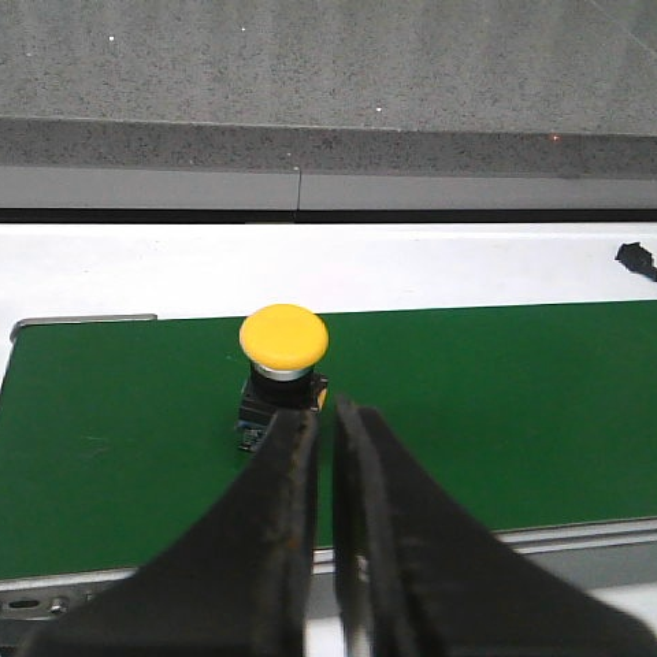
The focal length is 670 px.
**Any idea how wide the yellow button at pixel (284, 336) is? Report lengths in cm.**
3.8 centimetres

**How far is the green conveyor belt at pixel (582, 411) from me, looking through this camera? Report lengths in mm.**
366 millimetres

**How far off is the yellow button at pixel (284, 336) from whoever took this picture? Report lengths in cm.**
29.1 centimetres

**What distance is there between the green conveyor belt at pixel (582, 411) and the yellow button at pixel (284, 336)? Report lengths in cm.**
18.0 centimetres

